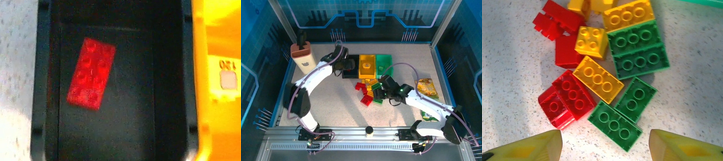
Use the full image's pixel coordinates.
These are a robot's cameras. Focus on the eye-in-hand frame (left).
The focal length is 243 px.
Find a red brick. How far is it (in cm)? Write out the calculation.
Location: (91, 74)
Edge pixels: (81, 105), (101, 42)
Apparent span = sqrt((101 - 81)**2 + (105 - 42)**2) = 66 px
Real span ~ 6.4 cm
Distance from the camera = focal length * real span / apparent span = 243 * 6.4 / 66 = 23.6 cm
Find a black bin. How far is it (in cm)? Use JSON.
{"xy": [45, 83], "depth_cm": 16.6}
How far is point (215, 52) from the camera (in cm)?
28.2
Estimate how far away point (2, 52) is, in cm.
23.8
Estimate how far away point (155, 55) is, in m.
0.26
